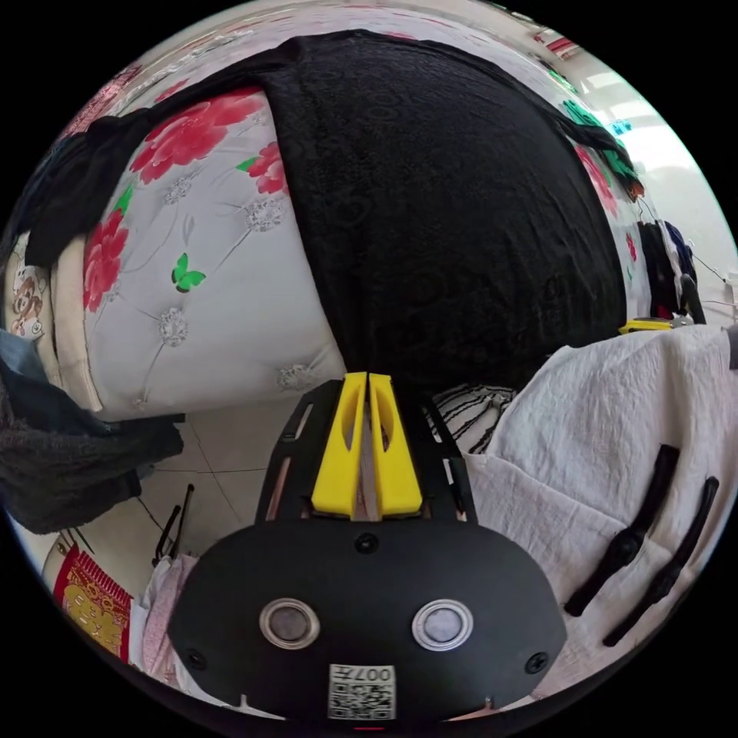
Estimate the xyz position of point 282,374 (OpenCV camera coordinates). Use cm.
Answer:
(-6.9, 0.1, 15.7)

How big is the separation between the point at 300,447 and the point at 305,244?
134 mm

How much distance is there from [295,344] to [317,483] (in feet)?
0.360

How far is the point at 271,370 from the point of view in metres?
0.152

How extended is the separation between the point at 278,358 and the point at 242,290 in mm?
57

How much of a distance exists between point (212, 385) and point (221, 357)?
2.5cm

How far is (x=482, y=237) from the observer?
0.495 feet

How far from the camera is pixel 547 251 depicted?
0.537 ft

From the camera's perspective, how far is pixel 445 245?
14.9 centimetres

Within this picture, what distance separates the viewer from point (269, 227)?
12.6cm

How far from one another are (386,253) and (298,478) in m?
0.150

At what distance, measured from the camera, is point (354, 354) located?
159 millimetres

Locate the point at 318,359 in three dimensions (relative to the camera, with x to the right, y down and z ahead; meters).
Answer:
(-0.041, -0.011, 0.159)

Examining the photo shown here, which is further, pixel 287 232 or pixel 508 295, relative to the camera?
pixel 508 295

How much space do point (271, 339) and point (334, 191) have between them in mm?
121

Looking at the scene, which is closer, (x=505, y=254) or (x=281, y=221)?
(x=281, y=221)

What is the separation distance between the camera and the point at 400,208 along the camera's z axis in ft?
0.451

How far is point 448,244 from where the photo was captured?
0.149m

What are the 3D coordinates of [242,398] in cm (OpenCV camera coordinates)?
(-10.5, 2.0, 15.5)

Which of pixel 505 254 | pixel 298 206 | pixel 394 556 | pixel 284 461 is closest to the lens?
pixel 394 556

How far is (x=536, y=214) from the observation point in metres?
0.152

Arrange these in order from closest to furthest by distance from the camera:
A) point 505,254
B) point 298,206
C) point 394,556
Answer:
1. point 394,556
2. point 298,206
3. point 505,254

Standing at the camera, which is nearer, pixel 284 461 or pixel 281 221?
pixel 284 461
